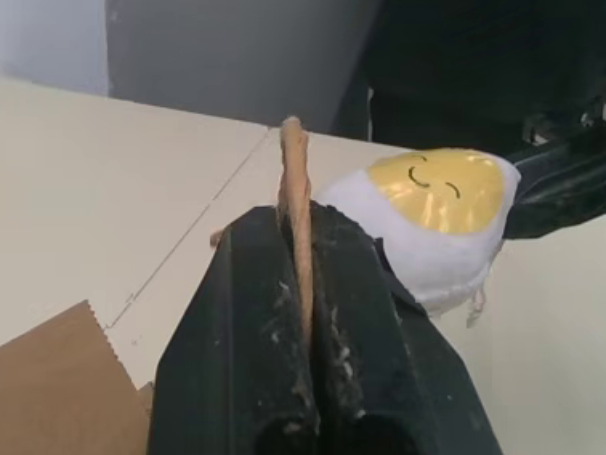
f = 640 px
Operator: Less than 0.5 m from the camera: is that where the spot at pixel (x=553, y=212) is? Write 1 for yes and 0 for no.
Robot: 1
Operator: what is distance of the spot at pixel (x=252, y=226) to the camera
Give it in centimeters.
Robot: around 8.2 cm
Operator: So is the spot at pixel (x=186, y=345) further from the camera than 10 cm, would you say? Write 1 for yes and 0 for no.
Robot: 0
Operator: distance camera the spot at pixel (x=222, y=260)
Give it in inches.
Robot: around 3.0 in
